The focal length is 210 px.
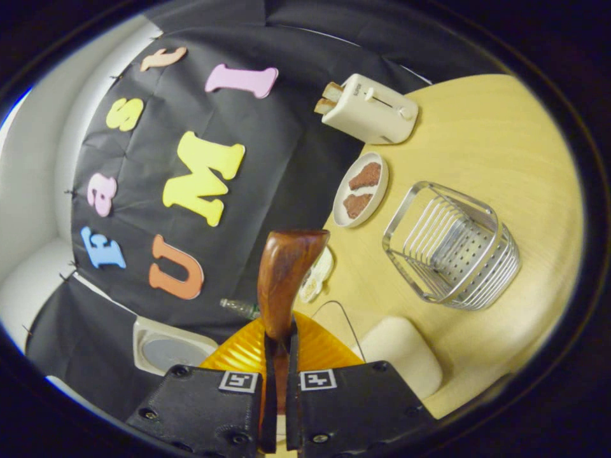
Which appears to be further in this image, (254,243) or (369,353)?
(254,243)

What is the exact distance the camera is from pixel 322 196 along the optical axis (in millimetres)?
720

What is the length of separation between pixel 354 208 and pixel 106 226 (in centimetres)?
115.0

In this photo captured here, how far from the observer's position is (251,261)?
0.784m

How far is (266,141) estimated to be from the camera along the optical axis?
0.648m

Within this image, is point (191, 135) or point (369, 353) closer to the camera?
point (369, 353)

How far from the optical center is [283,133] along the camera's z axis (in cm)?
63.9

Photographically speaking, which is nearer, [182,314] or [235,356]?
[235,356]

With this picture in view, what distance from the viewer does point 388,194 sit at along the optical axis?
404 mm

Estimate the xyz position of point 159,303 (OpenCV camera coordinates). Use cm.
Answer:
(-74.3, 44.0, 78.6)

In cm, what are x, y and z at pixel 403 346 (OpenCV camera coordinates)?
(13.1, 16.6, 19.4)

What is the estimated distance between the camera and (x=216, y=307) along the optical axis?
83.6 cm

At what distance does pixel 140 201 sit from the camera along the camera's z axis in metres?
0.688

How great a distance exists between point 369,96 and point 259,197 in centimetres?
54.0

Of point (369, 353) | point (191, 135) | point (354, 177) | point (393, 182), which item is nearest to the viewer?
point (369, 353)

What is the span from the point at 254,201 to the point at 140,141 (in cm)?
64.4

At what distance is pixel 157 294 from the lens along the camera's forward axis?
0.781 meters

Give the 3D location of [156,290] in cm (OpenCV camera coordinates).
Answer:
(-73.7, 35.4, 77.9)

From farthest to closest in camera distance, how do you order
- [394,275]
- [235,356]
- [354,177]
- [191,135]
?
1. [191,135]
2. [354,177]
3. [394,275]
4. [235,356]

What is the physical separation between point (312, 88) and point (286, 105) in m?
0.135

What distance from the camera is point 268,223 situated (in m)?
0.739

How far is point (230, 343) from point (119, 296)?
125.2 cm

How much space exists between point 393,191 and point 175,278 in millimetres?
950
